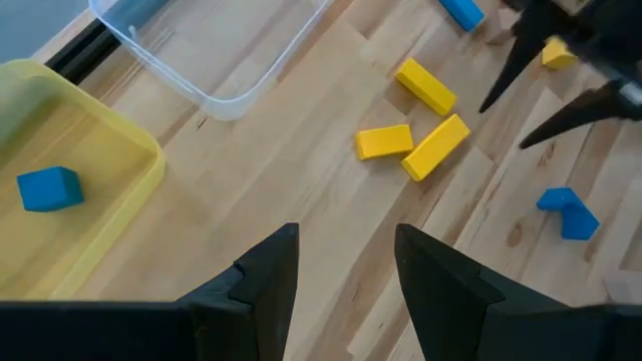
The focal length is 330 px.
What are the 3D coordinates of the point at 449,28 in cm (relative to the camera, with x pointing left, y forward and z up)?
(-15.9, 40.5, 19.5)

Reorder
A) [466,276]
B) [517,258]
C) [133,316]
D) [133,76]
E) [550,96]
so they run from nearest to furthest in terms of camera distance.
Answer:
[133,316] → [466,276] → [133,76] → [517,258] → [550,96]

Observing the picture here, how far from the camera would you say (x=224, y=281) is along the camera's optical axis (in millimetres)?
66

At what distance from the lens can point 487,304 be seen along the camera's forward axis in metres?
0.060

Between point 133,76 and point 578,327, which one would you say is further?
point 133,76

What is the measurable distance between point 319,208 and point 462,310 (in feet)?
0.893

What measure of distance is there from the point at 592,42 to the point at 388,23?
0.209 m

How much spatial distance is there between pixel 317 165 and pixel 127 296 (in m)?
0.214

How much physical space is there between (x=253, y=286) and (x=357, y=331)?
30.3 cm

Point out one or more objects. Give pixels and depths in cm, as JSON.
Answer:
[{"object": "blue cube", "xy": [49, 188], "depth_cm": 25.5}, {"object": "yellow plastic bin", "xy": [75, 241], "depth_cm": 28.3}]

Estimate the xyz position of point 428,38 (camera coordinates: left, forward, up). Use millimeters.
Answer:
(-130, 396, 178)

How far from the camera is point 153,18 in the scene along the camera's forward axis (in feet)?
1.050

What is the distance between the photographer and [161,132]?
31.0cm

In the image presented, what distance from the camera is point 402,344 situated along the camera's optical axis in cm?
34.2

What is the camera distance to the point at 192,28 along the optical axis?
328 millimetres

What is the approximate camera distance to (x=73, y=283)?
24.9 centimetres

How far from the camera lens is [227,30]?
0.337m

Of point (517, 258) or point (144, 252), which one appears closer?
point (144, 252)
